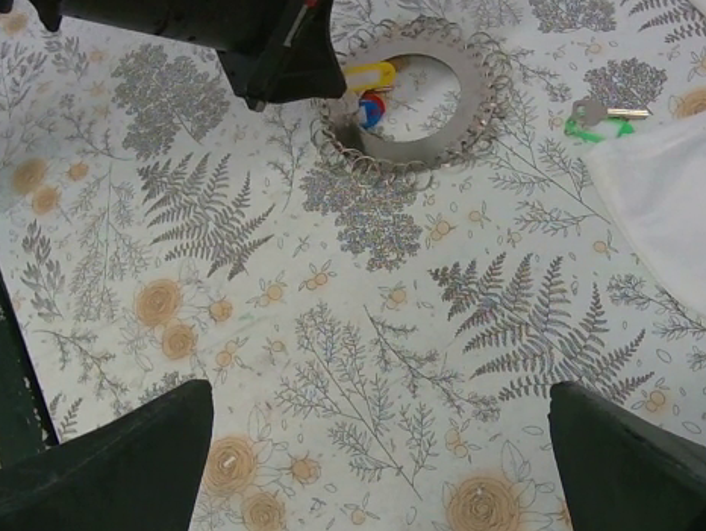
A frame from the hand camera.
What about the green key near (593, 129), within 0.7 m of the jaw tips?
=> yes
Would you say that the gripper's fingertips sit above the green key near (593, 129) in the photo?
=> no
